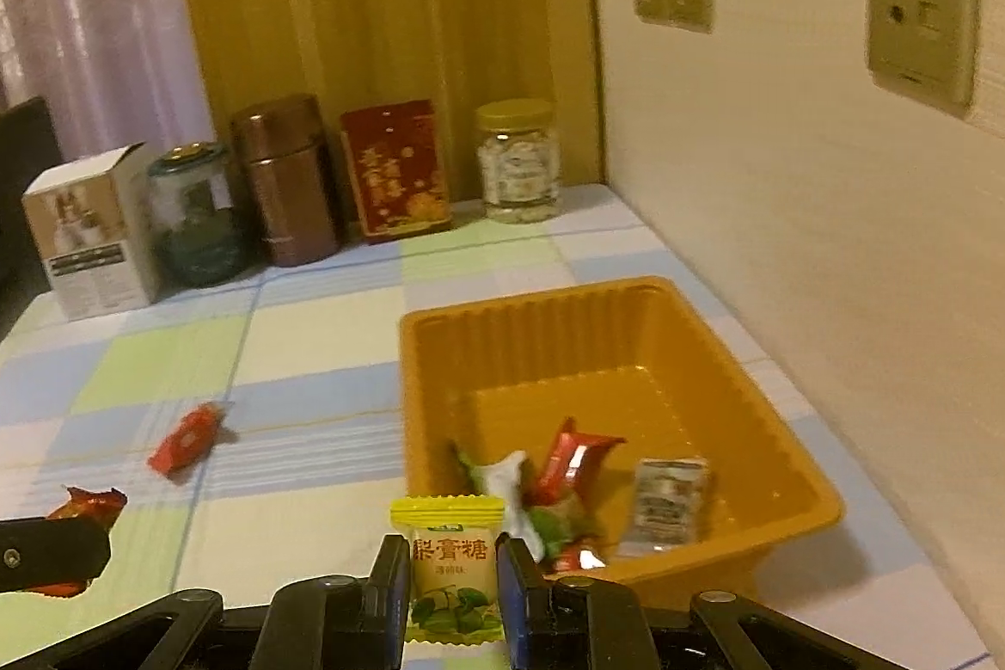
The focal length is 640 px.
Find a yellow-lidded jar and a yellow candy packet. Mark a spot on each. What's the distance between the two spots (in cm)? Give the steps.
Yellow-lidded jar: pixel (519, 150), depth ≈ 71.1 cm
Yellow candy packet: pixel (452, 531), depth ≈ 14.4 cm
Difference across the image ≈ 33.0 cm
Depth difference = 71.1 - 14.4 = 56.7 cm
Straight-line distance = √(difference across the image² + depth difference²) = √(33.0² + 56.7²) = 65.6 cm
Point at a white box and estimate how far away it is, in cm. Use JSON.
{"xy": [84, 209], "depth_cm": 64.7}
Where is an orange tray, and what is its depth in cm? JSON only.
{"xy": [624, 357], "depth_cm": 49.9}
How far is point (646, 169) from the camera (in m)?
0.699
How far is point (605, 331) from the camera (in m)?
0.490
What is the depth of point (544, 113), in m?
0.704
